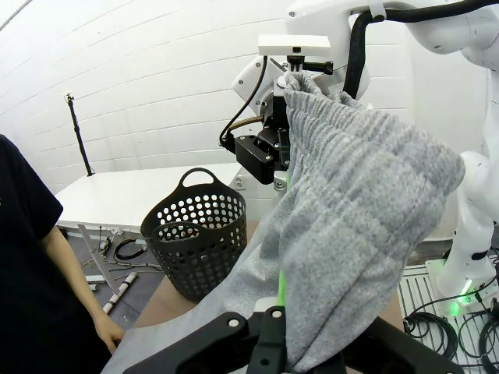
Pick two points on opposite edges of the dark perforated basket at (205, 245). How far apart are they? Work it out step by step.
Actual span ≈ 24.9 cm
Opposite edges: (163, 270), (236, 192)
Span in the image = √((236 - 163)² + (270 - 192)²) = 107 px
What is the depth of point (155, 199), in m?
1.195
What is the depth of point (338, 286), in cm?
7.4
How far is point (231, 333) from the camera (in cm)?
8.8
